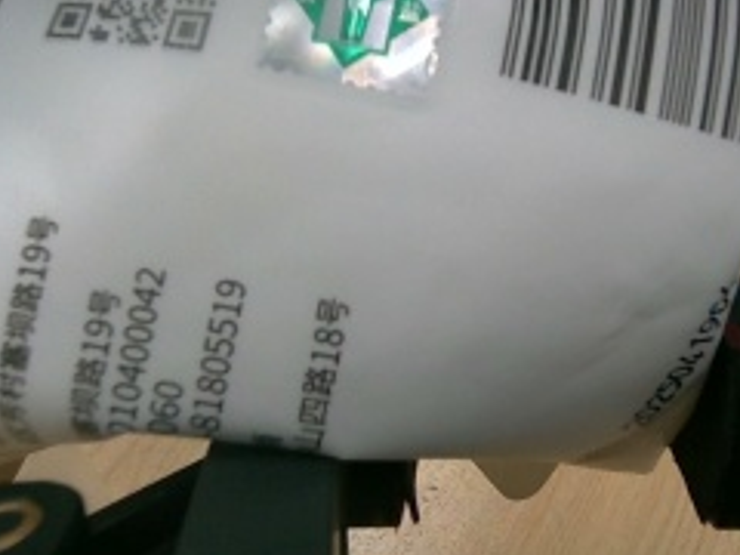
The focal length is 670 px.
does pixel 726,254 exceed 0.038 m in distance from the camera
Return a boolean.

true

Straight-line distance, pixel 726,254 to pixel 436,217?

About 0.030 m.

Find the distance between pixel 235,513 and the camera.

It's 0.059 m away.

